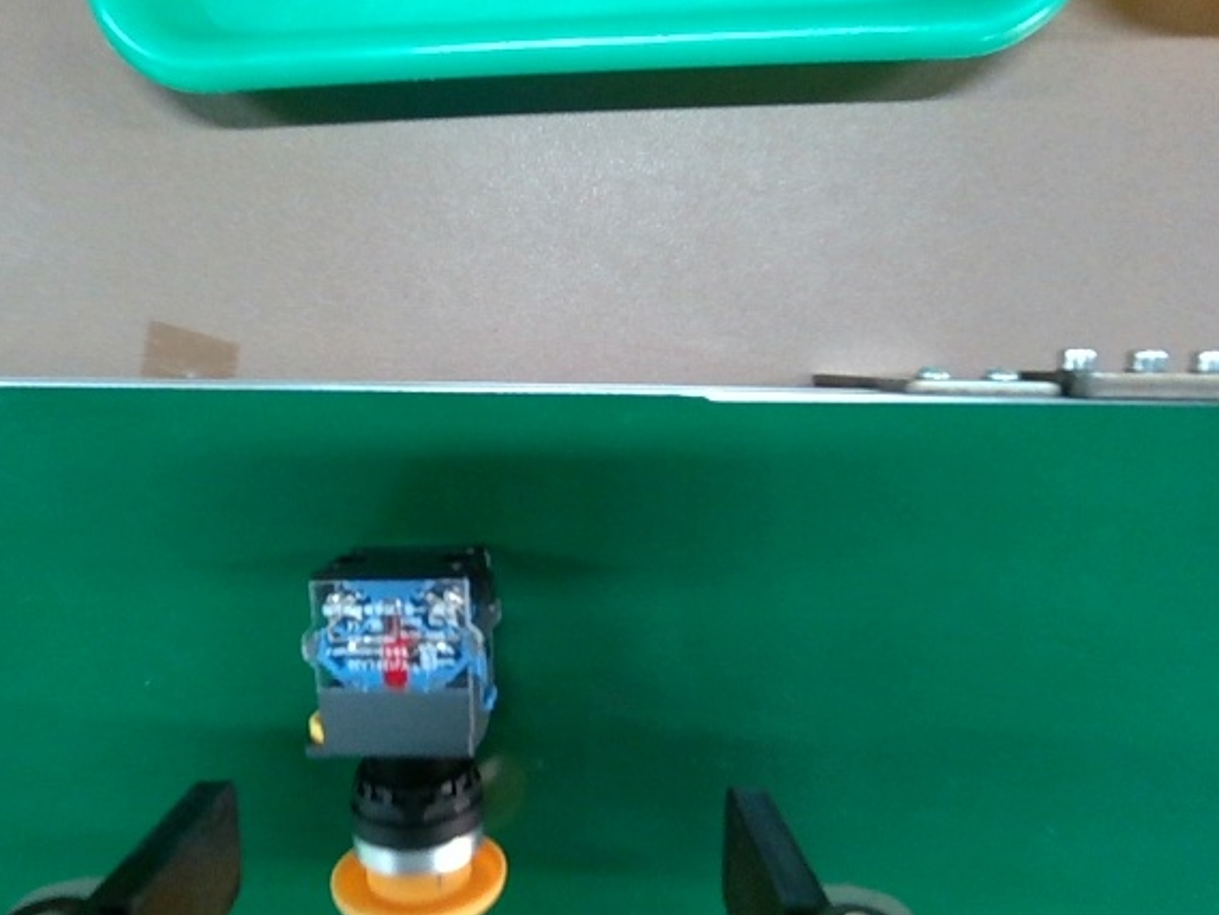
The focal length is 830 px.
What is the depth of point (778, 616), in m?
0.19
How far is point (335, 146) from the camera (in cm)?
24.1
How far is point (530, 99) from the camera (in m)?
0.23
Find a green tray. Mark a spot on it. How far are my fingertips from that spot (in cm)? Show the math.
Where the fingertips would meet: pixel (488, 809), depth ≈ 16.4 cm
Green tray: pixel (202, 41), depth ≈ 22.2 cm
Ahead = object depth − fingertip depth = 22.2 − 16.4 = 5.8 cm
Right of the fingertips ≈ -8.1 cm
Down from the fingertips ≈ -18.6 cm
Straight-line distance = √(ahead² + right² + down²) = √(5.8² + (-8.1)² + (-18.6)²) = 21.1 cm
